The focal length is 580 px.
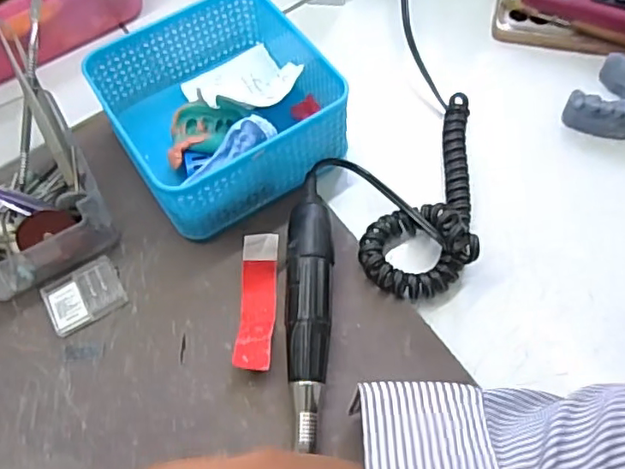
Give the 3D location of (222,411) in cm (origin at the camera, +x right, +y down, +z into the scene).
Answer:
(-5.0, 9.8, 31.9)

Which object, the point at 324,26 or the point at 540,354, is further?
the point at 324,26

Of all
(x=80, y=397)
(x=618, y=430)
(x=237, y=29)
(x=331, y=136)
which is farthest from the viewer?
(x=237, y=29)

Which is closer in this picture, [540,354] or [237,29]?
[540,354]

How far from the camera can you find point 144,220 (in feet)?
1.249

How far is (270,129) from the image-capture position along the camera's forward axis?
341mm

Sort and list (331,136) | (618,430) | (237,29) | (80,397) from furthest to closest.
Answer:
(237,29) → (331,136) → (80,397) → (618,430)

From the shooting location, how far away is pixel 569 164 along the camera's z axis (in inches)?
15.13

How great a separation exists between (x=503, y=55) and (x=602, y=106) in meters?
0.087

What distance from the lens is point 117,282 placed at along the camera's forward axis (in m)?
0.356

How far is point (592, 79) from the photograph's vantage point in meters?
0.416

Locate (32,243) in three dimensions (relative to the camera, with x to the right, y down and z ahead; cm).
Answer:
(-16.4, 0.5, 34.0)

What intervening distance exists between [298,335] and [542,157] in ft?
0.683

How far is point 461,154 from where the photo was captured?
0.382 m

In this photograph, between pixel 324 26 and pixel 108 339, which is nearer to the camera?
pixel 108 339

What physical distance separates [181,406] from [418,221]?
176 millimetres

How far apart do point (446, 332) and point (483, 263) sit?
0.052m

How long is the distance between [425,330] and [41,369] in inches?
8.81

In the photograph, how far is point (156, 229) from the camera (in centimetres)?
37.8

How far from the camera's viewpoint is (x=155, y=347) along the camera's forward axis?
0.338m

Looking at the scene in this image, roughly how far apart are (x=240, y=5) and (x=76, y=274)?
0.214 metres

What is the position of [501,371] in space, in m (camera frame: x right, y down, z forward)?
(0.106, 0.077, 0.325)

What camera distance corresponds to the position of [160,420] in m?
0.318
